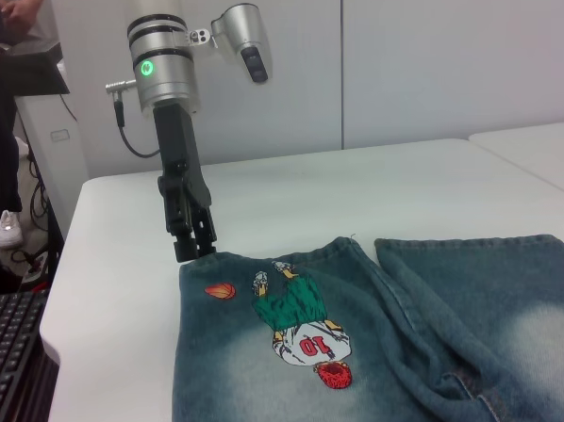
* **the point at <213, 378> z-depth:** 42.5 cm
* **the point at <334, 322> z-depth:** 47.8 cm
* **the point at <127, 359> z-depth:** 45.6 cm
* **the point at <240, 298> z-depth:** 51.8 cm
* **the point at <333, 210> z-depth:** 67.8 cm
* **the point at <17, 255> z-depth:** 208.2 cm
